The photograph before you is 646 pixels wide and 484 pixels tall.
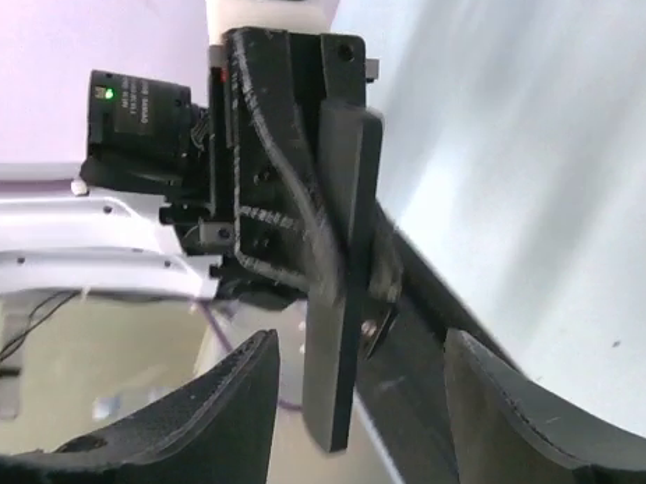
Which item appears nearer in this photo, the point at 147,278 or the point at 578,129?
the point at 578,129

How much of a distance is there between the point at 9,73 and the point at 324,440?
632 millimetres

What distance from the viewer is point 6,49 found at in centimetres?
65.7

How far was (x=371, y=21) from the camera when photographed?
0.621 meters

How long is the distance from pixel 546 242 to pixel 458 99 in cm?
16.4

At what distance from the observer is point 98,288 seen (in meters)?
0.478

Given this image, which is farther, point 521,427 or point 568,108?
point 568,108

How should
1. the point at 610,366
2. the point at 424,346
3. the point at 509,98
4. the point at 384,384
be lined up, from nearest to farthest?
the point at 610,366 → the point at 509,98 → the point at 424,346 → the point at 384,384

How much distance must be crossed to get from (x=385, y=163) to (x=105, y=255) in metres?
0.277

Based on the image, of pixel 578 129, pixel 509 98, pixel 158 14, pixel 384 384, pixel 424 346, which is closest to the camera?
pixel 578 129

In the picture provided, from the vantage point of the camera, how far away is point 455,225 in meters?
0.450

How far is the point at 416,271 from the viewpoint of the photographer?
492mm

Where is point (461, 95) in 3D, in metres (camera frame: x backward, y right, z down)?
(-0.465, 0.118, -0.124)

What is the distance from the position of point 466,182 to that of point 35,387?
98.9 cm

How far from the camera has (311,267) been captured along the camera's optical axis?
214 mm

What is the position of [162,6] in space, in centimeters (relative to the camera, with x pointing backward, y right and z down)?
(-68.1, -18.9, -27.9)

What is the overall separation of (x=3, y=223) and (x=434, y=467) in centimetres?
36.7

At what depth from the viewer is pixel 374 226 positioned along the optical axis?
7.90 inches

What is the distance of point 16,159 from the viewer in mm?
719

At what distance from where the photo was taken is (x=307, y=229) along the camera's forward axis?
0.205m

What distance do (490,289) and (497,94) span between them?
0.503 feet

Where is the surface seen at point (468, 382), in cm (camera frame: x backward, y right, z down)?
(-11.0, 3.0, 2.9)
